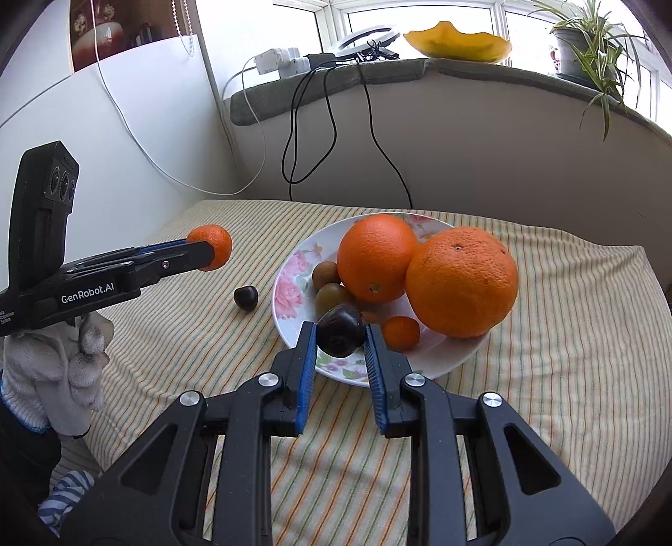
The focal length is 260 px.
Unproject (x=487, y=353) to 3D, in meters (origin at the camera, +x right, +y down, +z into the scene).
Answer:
(0.113, 0.066, 0.162)

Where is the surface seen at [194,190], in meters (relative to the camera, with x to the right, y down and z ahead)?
(-0.317, -0.165, 0.497)

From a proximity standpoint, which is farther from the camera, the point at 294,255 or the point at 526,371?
the point at 294,255

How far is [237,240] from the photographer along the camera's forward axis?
1.104 feet

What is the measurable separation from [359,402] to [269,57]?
0.587 metres

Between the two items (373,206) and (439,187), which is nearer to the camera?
(439,187)

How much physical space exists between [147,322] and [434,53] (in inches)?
21.96

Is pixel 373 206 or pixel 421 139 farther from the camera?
pixel 373 206

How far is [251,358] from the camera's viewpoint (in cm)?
19.9

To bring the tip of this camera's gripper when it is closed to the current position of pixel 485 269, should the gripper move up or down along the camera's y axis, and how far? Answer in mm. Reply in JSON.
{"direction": "up", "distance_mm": 34}

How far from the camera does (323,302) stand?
19.4 centimetres

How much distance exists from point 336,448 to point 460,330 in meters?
0.105

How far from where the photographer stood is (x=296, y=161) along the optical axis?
19.54 inches

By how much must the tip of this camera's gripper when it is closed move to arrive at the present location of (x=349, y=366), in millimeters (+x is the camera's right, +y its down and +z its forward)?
(6, 27, 24)

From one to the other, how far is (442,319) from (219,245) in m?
0.155

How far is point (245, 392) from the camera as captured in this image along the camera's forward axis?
6.8 centimetres

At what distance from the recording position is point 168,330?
0.758 feet

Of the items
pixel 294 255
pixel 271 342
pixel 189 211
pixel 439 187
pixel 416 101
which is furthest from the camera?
pixel 189 211

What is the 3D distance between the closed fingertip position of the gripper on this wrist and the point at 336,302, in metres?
0.061

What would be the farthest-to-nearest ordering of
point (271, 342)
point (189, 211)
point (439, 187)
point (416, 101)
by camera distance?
point (189, 211)
point (439, 187)
point (416, 101)
point (271, 342)

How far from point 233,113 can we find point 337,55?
15.46 inches

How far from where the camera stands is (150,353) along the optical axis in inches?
8.30

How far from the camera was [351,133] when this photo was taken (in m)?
0.415

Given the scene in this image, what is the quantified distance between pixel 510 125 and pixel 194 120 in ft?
2.011

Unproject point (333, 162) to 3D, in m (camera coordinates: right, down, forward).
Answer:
(-0.008, -0.196, 0.468)

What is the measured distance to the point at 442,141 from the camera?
14.24 inches

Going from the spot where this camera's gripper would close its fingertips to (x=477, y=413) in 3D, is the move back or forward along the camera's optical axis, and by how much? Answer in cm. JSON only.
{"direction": "back", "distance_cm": 6.9}
